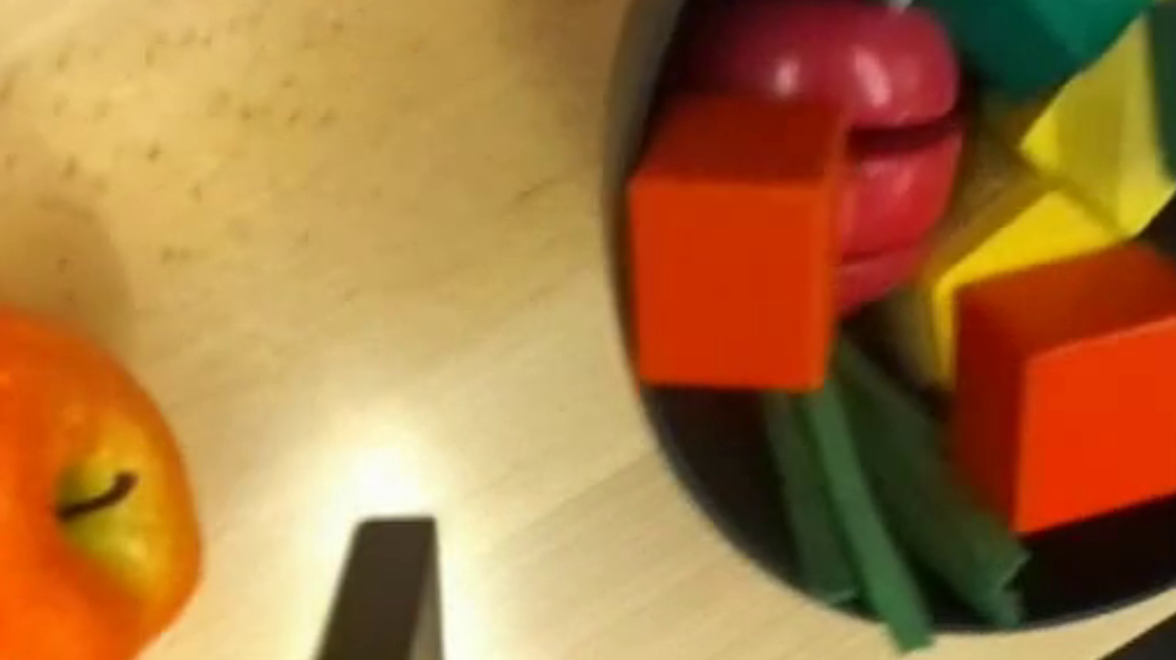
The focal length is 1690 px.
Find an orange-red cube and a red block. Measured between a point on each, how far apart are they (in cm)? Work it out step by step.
Orange-red cube: at (737, 189), depth ≈ 24.6 cm
Red block: at (1094, 327), depth ≈ 28.2 cm
Difference across the image ≈ 6.4 cm
Depth difference = 28.2 − 24.6 = 3.6 cm
Distance = √(difference across the image² + depth difference²) = √(6.4² + 3.6²) = 7.3 cm
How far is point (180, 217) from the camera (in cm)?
28.9
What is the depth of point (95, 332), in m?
0.295
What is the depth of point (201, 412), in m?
0.309
